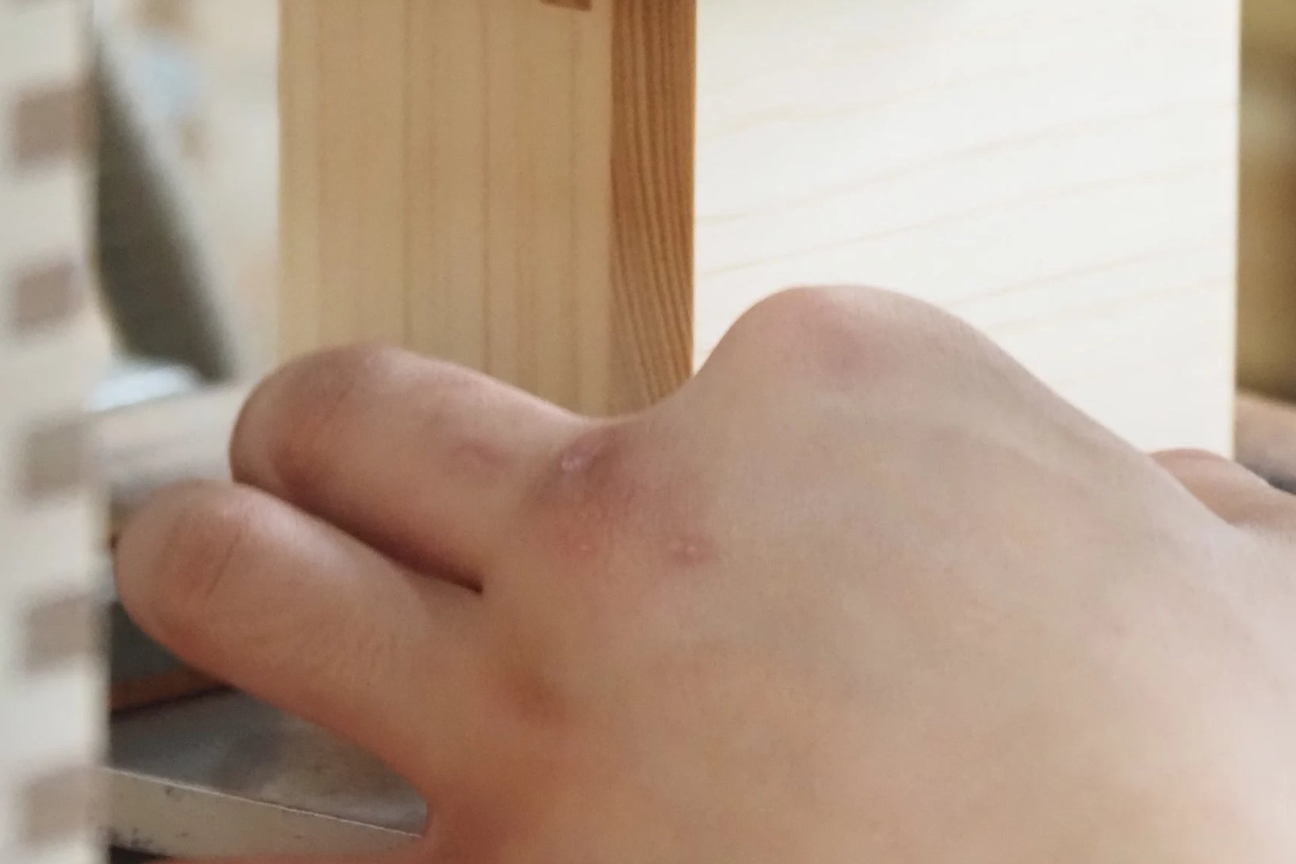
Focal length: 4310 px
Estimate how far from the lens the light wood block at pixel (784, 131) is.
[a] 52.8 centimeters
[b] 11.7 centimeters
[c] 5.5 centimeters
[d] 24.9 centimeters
a
